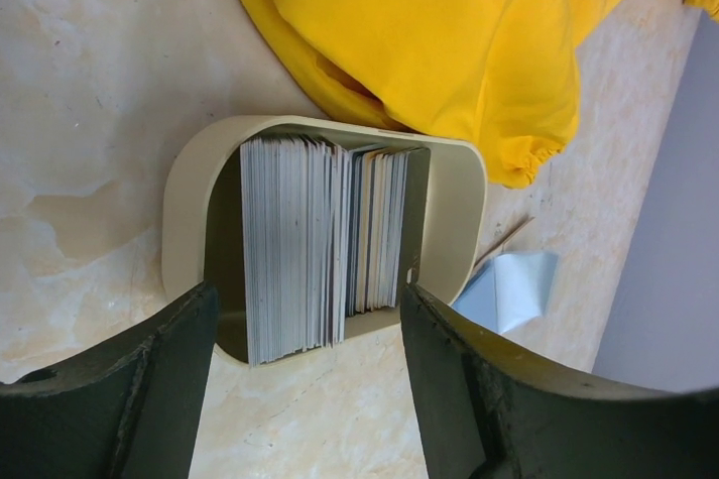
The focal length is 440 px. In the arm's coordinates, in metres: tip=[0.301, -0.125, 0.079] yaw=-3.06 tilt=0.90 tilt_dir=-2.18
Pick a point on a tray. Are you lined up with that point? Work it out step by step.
Tray: at (186, 197)
Spot straight below the gripper: (262, 273)
Gap right in the picture: about -0.026 m
Gap up in the picture: about 0.031 m
Picture right, in the arm's axes = (cos(yaw), sin(yaw)) = (cos(-3.06), sin(-3.06)) = (-0.997, -0.082)
Picture up, in the arm's axes = (-sin(yaw), cos(yaw)) = (0.082, -0.997)
Move = gap right * picture right + gap up * picture up = -0.026 * (-0.997, -0.082) + 0.031 * (0.082, -0.997) = (0.028, -0.029) m
Target = tip + move = (0.301, -0.125) + (0.028, -0.029) = (0.329, -0.154) m
Distance to move = sqrt(0.028^2 + (-0.029)^2) = 0.040 m
Lined up (within 0.02 m)? 0.040 >= 0.02, so no
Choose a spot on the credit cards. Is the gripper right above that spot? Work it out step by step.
Credit cards: at (317, 247)
Spot straight below the gripper: (262, 273)
Gap right in the picture: about 0.029 m
Gap up in the picture: about 0.007 m
Picture right, in the arm's axes = (cos(yaw), sin(yaw)) = (cos(-3.06), sin(-3.06)) = (-0.997, -0.082)
Picture up, in the arm's axes = (-sin(yaw), cos(yaw)) = (0.082, -0.997)
Move = gap right * picture right + gap up * picture up = 0.029 * (-0.997, -0.082) + 0.007 * (0.082, -0.997) = (-0.028, -0.009) m
Target = tip + move = (0.301, -0.125) + (-0.028, -0.009) = (0.273, -0.134) m
Distance to move = sqrt((-0.028)^2 + (-0.009)^2) = 0.029 m
Lined up (within 0.02 m)? 0.029 >= 0.02, so no
